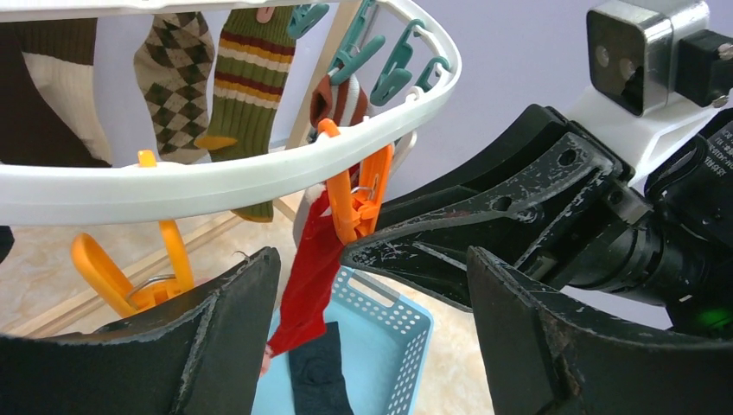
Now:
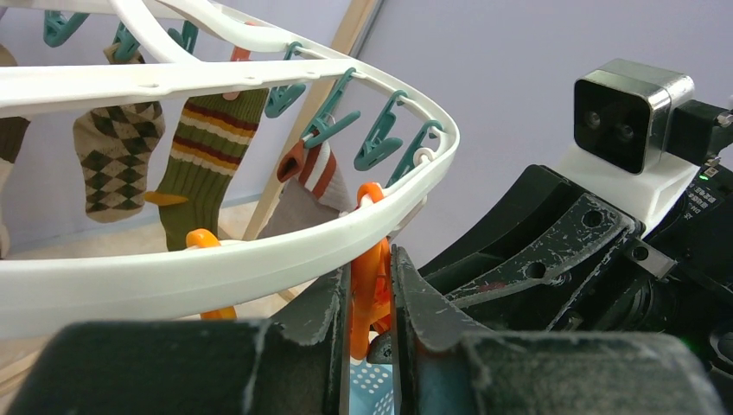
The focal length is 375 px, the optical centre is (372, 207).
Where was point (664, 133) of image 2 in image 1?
moved
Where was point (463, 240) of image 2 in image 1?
moved
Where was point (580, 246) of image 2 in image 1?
moved
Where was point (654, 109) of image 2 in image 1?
moved
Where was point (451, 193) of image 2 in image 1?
[489, 133]
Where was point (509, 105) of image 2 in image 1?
[559, 32]
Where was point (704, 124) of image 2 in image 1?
moved
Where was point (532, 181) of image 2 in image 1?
moved
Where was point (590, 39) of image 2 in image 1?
out of view
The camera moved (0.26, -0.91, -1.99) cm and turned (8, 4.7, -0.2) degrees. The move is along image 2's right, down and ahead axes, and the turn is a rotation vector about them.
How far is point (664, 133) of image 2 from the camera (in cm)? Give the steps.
Same point in image 1: it moved, so can't triangulate
Estimated depth ≈ 16.2 cm
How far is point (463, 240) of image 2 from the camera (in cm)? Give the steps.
Same point in image 1: it moved, so can't triangulate
Estimated depth ≈ 18.6 cm
